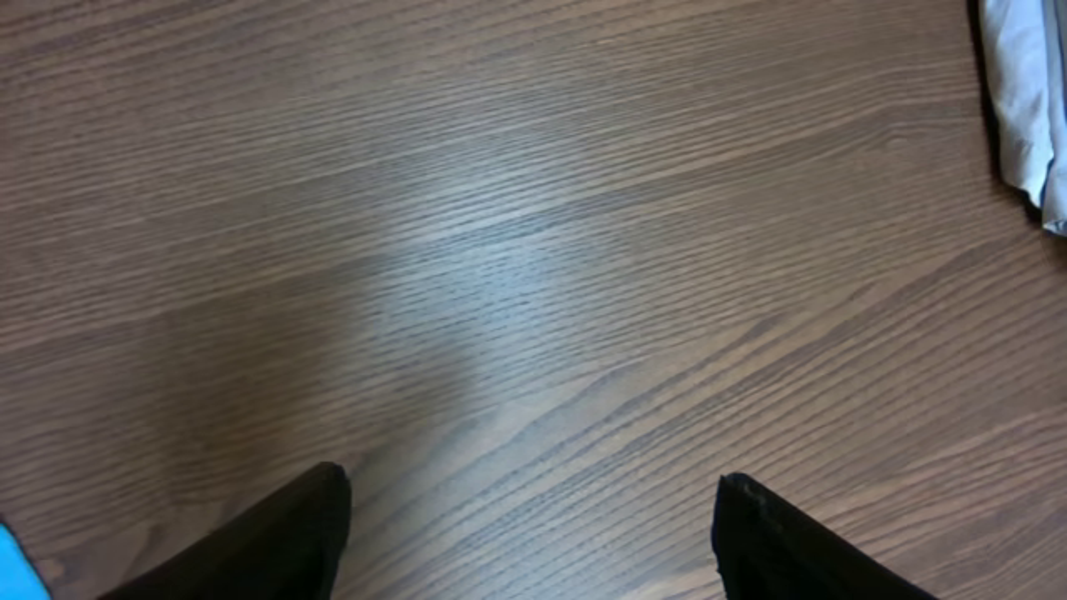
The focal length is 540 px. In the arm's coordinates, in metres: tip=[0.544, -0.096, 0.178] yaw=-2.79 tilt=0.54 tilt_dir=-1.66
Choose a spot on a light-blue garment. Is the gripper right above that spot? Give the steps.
Light-blue garment: at (1024, 44)
Where the gripper would land: (443, 376)
Gap right in the image ≈ 0.363 m
Gap up in the image ≈ 0.210 m
Image right, in the arm's axes = (cos(yaw), sin(yaw)) = (cos(-2.79), sin(-2.79)) = (-0.939, -0.344)
Image up, in the arm's axes = (-sin(yaw), cos(yaw)) = (0.344, -0.939)
Move = gap right · image right + gap up · image up = 0.363 · (-0.939, -0.344) + 0.210 · (0.344, -0.939) = (-0.269, -0.322) m
New position = tip + move = (0.544, -0.096) + (-0.269, -0.322) = (0.275, -0.418) m
Distance to move = √((-0.269)² + (-0.322)²) = 0.420 m
Lined up (within 0.02 m)? 0.420 ≥ 0.02, so no
